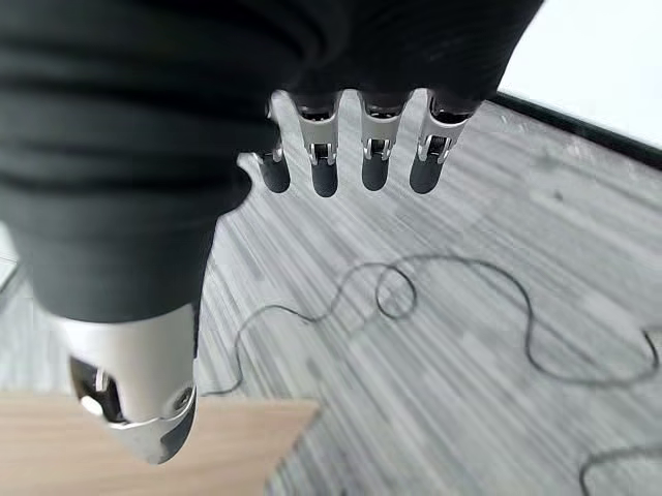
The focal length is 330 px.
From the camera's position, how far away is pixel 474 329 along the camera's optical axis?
66.9 cm

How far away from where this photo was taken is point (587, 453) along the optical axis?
0.510 m

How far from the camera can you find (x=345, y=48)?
0.063 metres

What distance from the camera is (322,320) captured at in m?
0.882

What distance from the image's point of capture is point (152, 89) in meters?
0.039

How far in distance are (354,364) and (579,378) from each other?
428 millimetres

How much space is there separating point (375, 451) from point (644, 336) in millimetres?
522

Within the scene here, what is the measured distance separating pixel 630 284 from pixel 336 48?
2.428 ft

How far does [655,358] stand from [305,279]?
29.06 inches

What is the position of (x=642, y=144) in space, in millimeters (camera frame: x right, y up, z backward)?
(603, 217, -589)

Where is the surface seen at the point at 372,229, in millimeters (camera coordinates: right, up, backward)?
(160, 89, -899)

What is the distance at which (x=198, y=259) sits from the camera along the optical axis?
64 millimetres

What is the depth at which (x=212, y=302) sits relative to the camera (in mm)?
1165

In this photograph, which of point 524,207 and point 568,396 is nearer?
point 568,396

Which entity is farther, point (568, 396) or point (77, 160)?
point (568, 396)

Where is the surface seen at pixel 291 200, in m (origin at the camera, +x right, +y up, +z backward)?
(-0.082, 0.213, -1.131)

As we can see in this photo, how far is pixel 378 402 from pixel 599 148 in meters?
0.706

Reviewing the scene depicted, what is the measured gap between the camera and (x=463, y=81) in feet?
0.267

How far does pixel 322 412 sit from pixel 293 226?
570 millimetres

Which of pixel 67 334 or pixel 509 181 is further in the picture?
pixel 509 181

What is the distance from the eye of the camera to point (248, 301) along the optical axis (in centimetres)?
106.5

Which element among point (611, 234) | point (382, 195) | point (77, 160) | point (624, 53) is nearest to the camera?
point (77, 160)

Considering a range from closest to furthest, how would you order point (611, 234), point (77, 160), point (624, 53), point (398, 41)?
1. point (77, 160)
2. point (398, 41)
3. point (624, 53)
4. point (611, 234)
